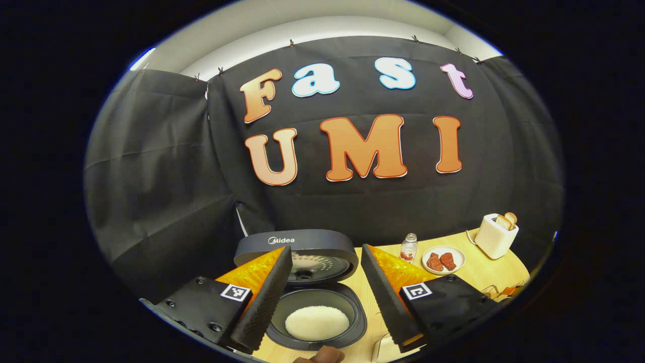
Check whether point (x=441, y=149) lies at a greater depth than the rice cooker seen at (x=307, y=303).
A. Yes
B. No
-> A
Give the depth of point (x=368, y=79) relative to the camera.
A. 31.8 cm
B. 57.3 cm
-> B
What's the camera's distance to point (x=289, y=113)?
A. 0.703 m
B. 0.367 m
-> A
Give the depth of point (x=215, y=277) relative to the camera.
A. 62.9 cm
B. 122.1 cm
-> A
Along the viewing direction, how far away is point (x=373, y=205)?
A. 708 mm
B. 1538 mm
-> A
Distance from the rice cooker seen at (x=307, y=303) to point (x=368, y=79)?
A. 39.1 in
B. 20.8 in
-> A
